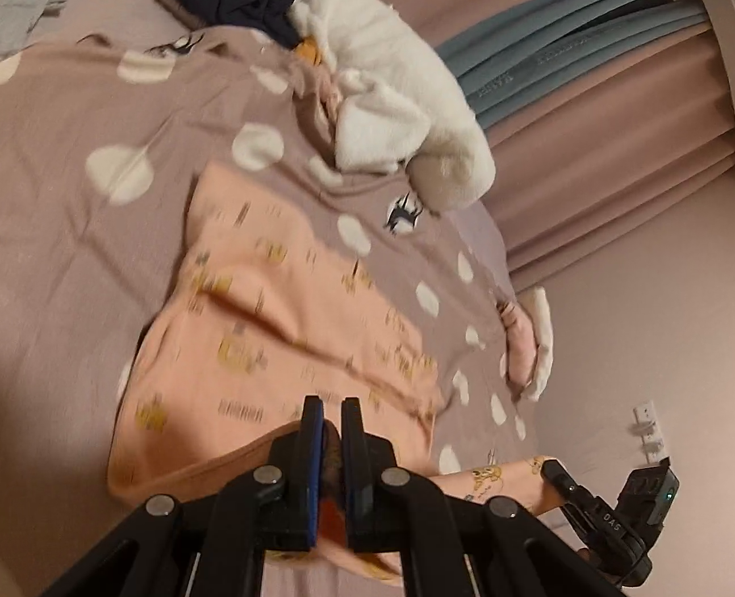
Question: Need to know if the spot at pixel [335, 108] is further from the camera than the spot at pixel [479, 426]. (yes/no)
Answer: No

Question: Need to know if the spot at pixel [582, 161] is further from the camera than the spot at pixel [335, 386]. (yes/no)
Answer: Yes

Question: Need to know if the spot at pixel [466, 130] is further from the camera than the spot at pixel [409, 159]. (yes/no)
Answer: No

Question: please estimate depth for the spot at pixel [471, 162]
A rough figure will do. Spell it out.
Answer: Fifty-eight centimetres

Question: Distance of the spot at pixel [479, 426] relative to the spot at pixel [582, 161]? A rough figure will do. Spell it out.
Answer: One hundred thirty-one centimetres

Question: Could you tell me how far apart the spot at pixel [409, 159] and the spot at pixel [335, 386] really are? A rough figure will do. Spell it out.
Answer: Fifty centimetres

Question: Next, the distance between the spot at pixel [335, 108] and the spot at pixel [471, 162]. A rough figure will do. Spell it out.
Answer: Twenty-five centimetres

